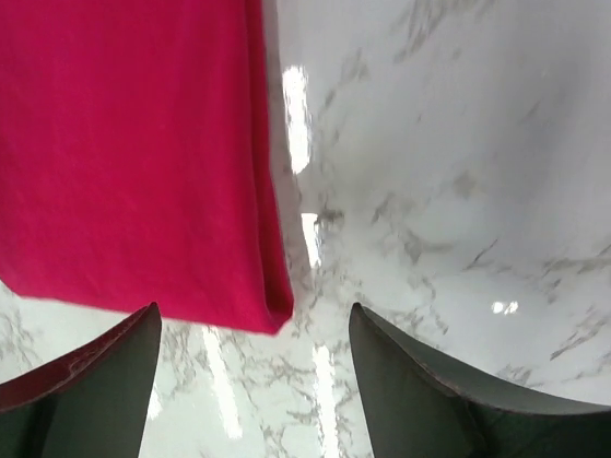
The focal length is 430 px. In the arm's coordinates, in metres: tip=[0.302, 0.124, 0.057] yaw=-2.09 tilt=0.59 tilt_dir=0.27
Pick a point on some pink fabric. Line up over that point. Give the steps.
Pink fabric: pixel (92, 126)
Spot straight below the gripper: (299, 262)
Offset right in the image ≈ -0.084 m
Offset up in the image ≈ 0.056 m
Image right, in the arm's axes = (cos(yaw), sin(yaw)) = (cos(-2.09), sin(-2.09)) = (-0.496, -0.868)
Image up, in the arm's axes = (-sin(yaw), cos(yaw)) = (0.868, -0.496)
Move = offset right × image right + offset up × image up = -0.084 × (-0.496, -0.868) + 0.056 × (0.868, -0.496) = (0.090, 0.045) m
New position = tip + move = (0.302, 0.124) + (0.090, 0.045) = (0.392, 0.169) m
Length of the move = √(0.090² + 0.045²) = 0.101 m
Already lined up (within 0.02 m)? 0.101 ≥ 0.02, so no
